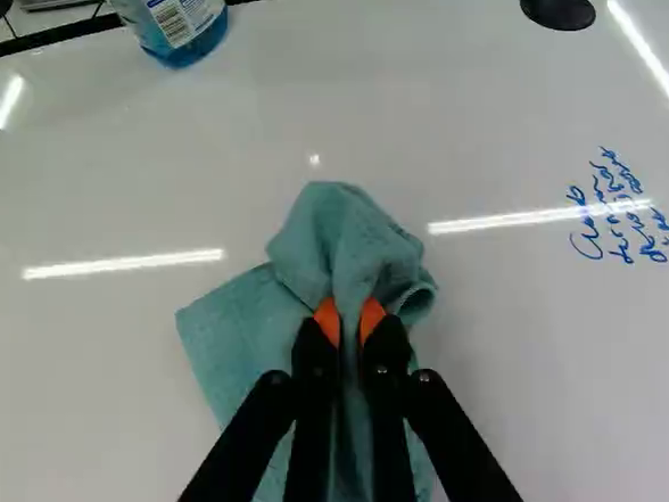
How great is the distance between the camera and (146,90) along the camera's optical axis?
327 mm

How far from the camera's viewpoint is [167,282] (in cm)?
23.6

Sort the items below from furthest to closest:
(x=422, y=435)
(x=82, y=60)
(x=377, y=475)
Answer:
(x=82, y=60) > (x=422, y=435) > (x=377, y=475)

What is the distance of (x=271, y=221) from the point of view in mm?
249

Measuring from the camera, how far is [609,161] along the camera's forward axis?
237mm

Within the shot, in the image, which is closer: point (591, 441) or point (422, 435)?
point (422, 435)

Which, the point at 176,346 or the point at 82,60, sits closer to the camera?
the point at 176,346

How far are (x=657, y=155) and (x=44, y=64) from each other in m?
0.716

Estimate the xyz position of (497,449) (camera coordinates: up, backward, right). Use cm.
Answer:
(-13.0, -16.5, 10.7)

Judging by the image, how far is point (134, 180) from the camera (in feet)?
0.920

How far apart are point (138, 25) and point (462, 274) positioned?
1.343ft

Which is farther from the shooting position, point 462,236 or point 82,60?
point 82,60

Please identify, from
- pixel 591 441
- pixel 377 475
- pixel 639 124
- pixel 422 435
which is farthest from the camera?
pixel 639 124

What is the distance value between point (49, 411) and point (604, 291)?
43.8cm

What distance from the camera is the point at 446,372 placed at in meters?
0.187

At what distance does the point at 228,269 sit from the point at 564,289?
0.896ft

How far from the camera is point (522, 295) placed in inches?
7.97

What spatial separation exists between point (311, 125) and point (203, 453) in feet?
0.968

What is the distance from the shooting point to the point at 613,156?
23.8 centimetres

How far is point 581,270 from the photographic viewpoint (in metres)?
0.204

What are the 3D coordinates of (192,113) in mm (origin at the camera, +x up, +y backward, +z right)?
(150, -307, -154)

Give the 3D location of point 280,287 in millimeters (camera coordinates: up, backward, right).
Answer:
(-25, -186, -37)

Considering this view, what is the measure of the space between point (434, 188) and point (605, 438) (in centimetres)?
21.9
